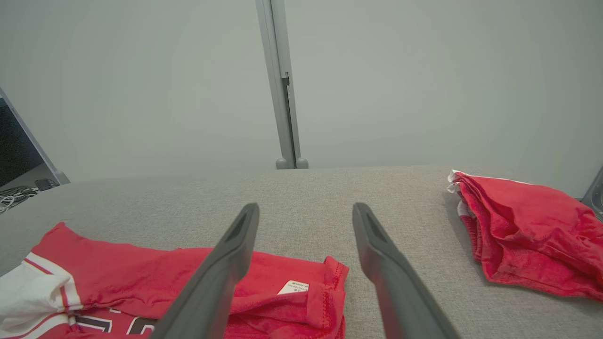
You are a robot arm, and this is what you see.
If I drew a straight line from the point at <138, 139> to the point at <235, 143>, how long would it be (cm)?
37.1 cm

Which is farther out, the point at <302, 254> or the point at <173, 184>?
the point at <173, 184>

How far is the point at <239, 37> from me, looking through this camera (cm)?
62.3 cm

What's the depth of the point at <80, 159> in this frame (cm)?
92.9 cm

